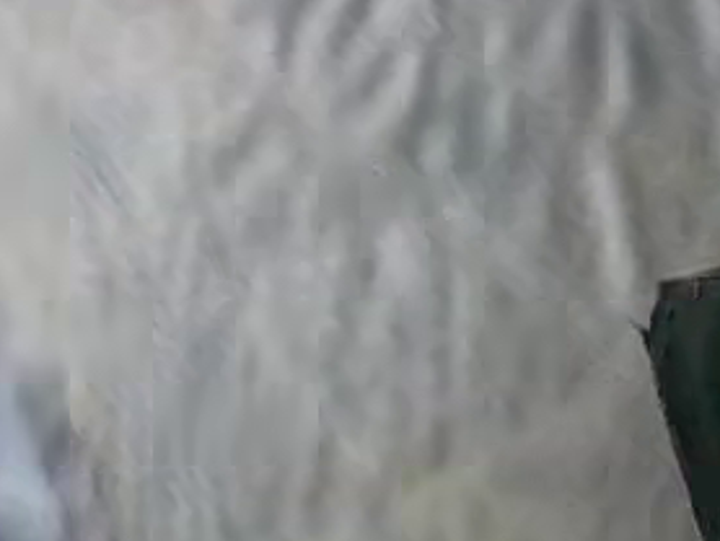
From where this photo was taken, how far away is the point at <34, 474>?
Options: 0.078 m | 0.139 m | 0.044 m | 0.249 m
0.249 m

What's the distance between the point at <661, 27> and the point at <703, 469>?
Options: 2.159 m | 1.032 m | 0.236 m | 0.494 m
0.494 m

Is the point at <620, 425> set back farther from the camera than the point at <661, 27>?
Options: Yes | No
No

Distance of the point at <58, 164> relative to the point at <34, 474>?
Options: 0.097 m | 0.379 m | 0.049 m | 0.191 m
0.191 m

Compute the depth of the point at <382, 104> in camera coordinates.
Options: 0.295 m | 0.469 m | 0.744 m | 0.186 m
0.469 m

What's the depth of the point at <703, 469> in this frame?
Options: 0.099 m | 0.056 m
0.099 m

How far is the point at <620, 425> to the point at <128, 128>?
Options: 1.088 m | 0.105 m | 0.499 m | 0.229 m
0.229 m

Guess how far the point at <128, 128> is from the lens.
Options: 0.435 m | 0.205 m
0.435 m

